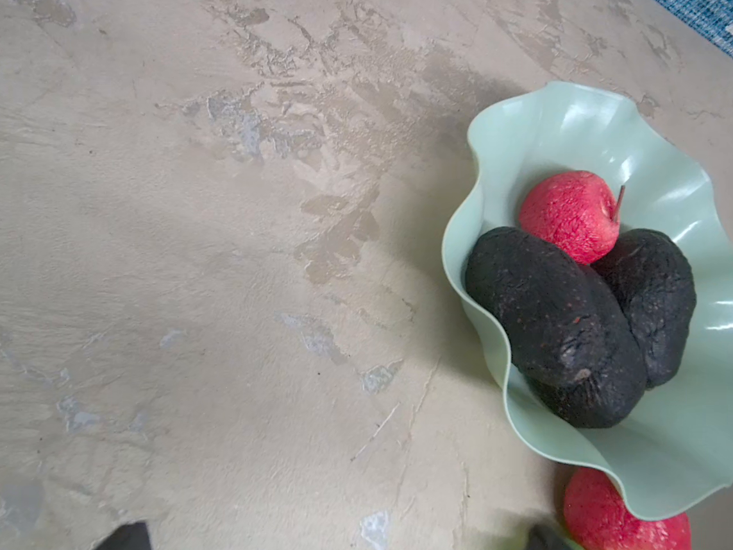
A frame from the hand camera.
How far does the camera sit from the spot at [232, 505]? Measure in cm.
18.4 cm
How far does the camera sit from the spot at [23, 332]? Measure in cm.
16.9 cm
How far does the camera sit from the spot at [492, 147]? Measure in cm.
24.8 cm
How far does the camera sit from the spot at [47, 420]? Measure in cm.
16.4 cm
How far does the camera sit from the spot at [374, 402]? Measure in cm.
22.8 cm
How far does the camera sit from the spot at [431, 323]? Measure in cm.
25.8 cm
